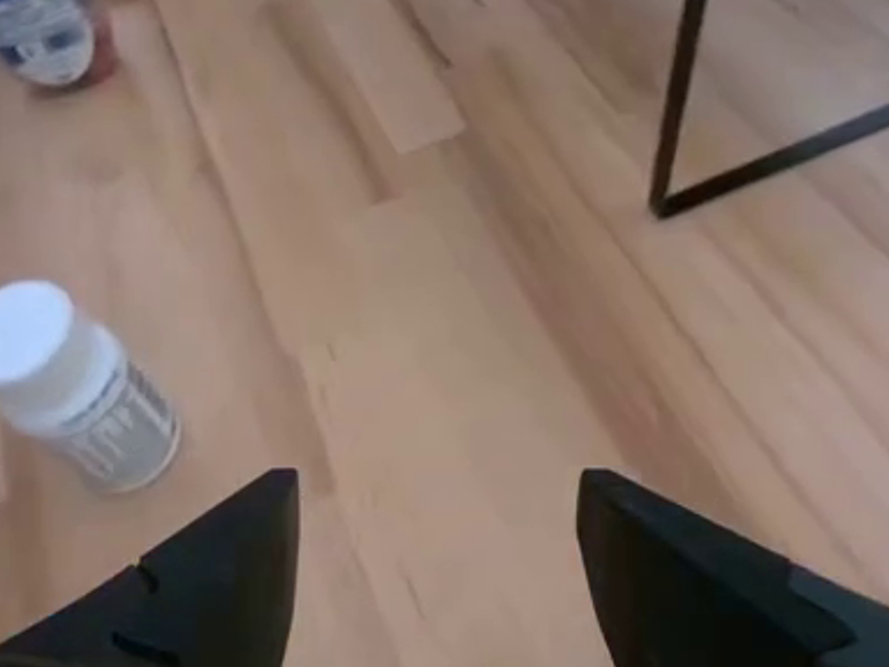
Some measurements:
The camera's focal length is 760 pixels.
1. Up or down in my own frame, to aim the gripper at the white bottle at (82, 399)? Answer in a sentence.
To aim directly at the white bottle at (82, 399), the end effector must shift, in its own frame, down.
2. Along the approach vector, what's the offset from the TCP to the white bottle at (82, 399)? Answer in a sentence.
The gripper's remaining advance to be level with the white bottle at (82, 399) is 0.156 m.
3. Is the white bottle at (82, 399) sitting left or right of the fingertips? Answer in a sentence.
Measured against the claw, the white bottle at (82, 399) lies left.
